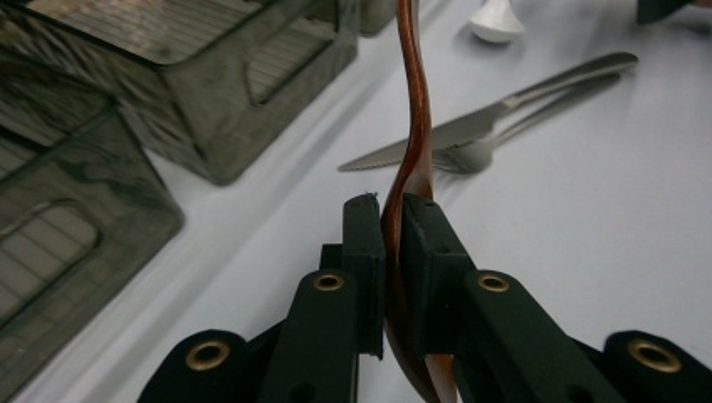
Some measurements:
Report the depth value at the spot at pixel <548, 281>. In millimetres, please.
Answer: 174
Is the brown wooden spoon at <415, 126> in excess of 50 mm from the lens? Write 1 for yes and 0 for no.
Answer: 1
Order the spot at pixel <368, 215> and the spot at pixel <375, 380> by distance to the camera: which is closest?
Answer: spot at pixel <368, 215>
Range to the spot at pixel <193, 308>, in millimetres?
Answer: 166
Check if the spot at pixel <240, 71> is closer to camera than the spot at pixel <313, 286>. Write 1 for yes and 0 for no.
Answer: 0
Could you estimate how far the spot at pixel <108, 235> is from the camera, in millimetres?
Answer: 149
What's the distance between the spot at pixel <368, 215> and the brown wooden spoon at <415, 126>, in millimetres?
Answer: 36
